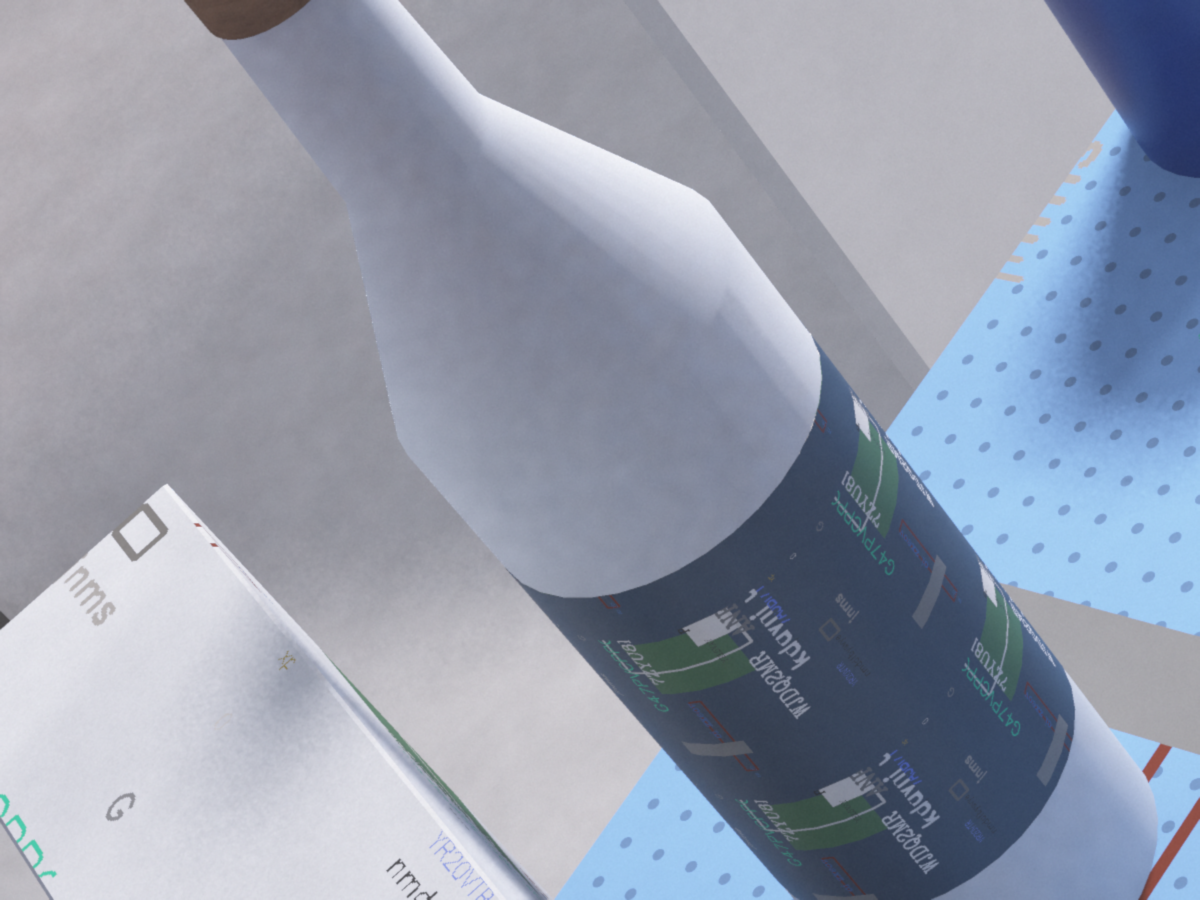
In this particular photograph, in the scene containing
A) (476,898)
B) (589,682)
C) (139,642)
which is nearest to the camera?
(476,898)

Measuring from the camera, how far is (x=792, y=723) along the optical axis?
0.836 meters

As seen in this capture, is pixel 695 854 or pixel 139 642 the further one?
pixel 695 854

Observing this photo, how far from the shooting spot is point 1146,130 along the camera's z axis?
1.036 m

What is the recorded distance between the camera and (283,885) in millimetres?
709

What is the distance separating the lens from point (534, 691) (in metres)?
2.555

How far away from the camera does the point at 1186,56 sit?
1.007 metres

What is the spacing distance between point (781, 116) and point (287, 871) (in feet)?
5.079

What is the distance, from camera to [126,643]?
77.8 centimetres

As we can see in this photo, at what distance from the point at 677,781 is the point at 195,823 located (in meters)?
0.281

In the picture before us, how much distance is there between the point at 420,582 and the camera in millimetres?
2685

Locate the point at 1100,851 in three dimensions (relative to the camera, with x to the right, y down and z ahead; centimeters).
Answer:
(10.5, 8.4, 88.7)

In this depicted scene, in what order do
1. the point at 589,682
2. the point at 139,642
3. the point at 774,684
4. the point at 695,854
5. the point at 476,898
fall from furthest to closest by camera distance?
the point at 589,682 > the point at 695,854 > the point at 774,684 > the point at 139,642 > the point at 476,898

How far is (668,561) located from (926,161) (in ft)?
4.995

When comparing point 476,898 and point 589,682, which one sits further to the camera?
point 589,682

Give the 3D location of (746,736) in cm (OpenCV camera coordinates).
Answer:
(2.9, 5.7, 83.9)

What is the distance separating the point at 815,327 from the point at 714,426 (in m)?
1.849

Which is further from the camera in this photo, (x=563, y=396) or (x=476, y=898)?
(x=563, y=396)

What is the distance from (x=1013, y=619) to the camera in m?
0.872

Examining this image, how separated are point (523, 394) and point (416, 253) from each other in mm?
33

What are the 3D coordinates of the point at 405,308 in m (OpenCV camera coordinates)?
(-0.036, -0.026, 0.785)

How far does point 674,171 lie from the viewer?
2827mm

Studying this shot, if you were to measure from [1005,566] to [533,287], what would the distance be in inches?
9.54
